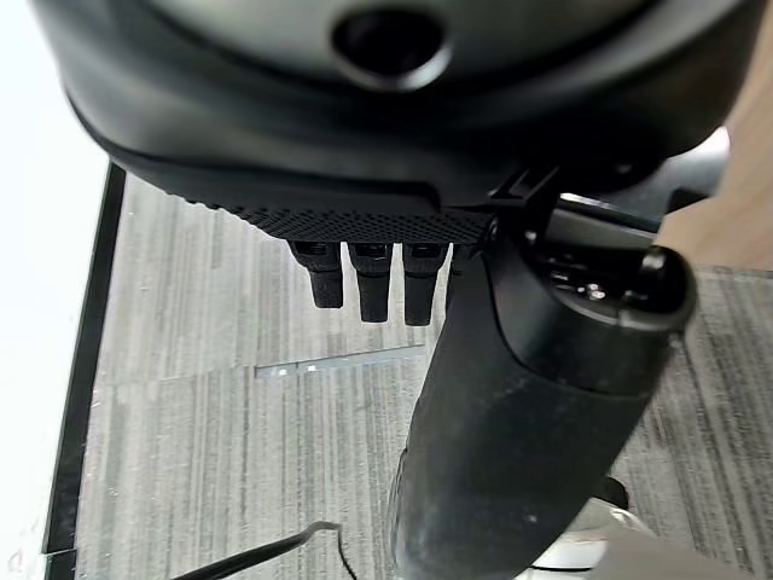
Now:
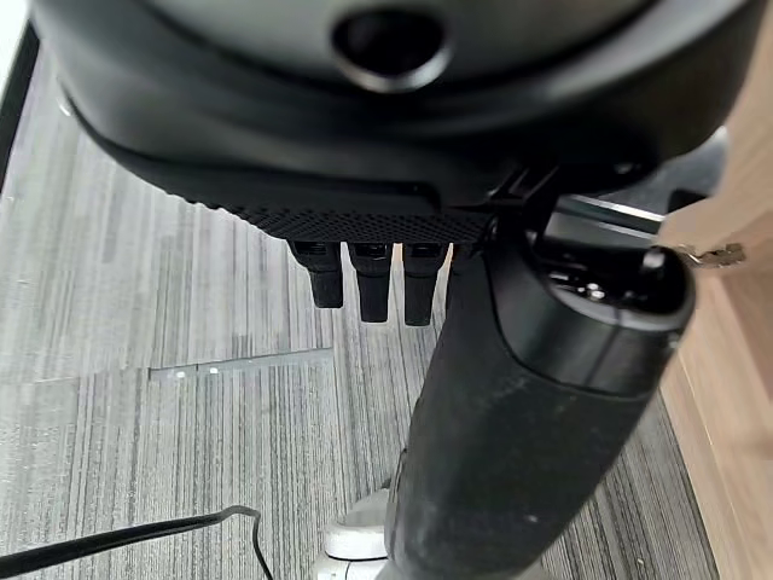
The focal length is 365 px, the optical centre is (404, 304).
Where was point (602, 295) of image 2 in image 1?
on the gripper
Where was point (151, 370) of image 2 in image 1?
[256, 368]
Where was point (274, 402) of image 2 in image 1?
[369, 400]
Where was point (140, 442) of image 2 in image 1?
[249, 436]
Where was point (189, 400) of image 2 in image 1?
[291, 397]
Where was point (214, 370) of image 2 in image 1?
[312, 368]
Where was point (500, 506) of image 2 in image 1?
on the gripper
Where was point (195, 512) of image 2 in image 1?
[300, 506]
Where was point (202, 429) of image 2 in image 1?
[303, 425]
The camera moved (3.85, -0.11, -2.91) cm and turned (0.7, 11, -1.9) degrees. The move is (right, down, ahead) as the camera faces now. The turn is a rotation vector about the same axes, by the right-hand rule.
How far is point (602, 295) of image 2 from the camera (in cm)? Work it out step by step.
Same point in image 1: it moves with the camera, so can't triangulate
Depth by eye ≈ 6.5 cm
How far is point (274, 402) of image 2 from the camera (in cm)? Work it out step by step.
Same point in image 1: (369, 400)
Lens distortion: small
Without the rotation = (369, 400) rotated by (-0.7, -11, 1.9) degrees = (292, 406)
Disparity in x = 292 − 274 = 18 px
Pixels from centre = 292 − 404 = -112 px
Depth = (focal length × move right − pixels from centre × move ahead) ÷ disparity = (365 × 3.85 − (-112) × (-2.91)) ÷ 18 = (1405.25 − 325.92) ÷ 18 = 1079.33 ÷ 18 = 60.0 cm
